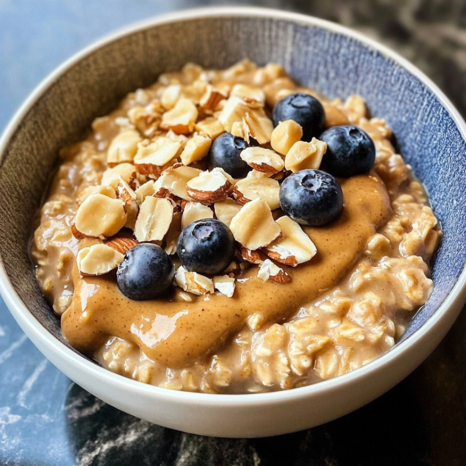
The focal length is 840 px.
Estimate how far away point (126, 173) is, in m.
0.249
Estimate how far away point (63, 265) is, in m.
0.236
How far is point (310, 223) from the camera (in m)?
0.229
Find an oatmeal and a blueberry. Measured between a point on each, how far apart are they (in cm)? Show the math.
Oatmeal: pixel (272, 256), depth: about 22.4 cm
Blueberry: pixel (311, 197), depth: about 22.5 cm
Difference across the image: about 1.9 cm
Depth difference = 22.5 - 22.4 = 0.1 cm
Distance = sqrt(difference across the image^2 + depth difference^2) = sqrt(1.9^2 + 0.1^2) = 1.9 cm
